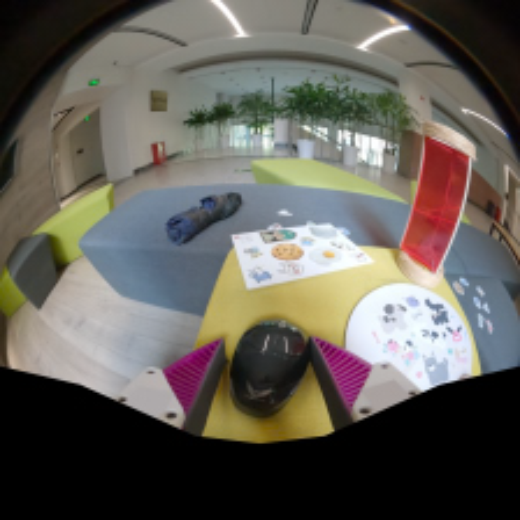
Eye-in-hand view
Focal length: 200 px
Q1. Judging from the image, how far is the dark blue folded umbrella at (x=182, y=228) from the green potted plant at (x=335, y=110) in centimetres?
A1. 382.8 cm

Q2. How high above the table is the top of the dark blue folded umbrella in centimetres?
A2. 1.5 cm

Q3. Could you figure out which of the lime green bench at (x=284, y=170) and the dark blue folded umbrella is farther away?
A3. the lime green bench

